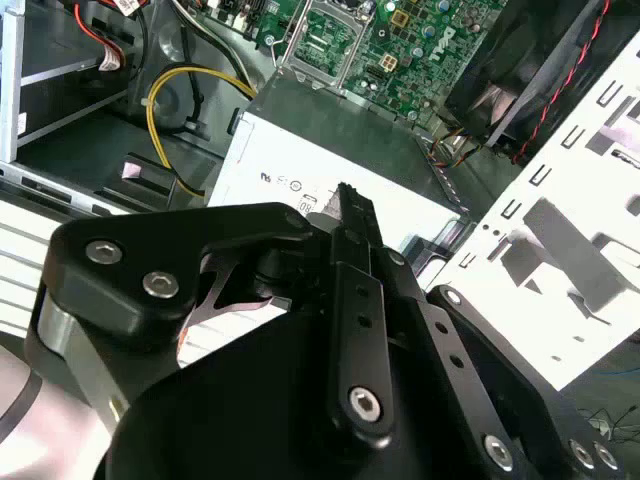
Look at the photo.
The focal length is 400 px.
Query: Nearer to camera: the point at <405, 278>, or the point at <475, 403>?
Result: point at <475, 403>
Query: Estimate the camera's range to the point at <234, 215>. Answer in meters.
Result: 0.106
Query: How far does the point at <180, 383> sit from the point at <246, 376> in meters?
Result: 0.011
Query: Depth estimate for the point at <180, 383>, please. Answer in meters.
Result: 0.062
Query: How far are the point at <475, 403> and the point at <66, 285> from each other in meters?
Result: 0.079
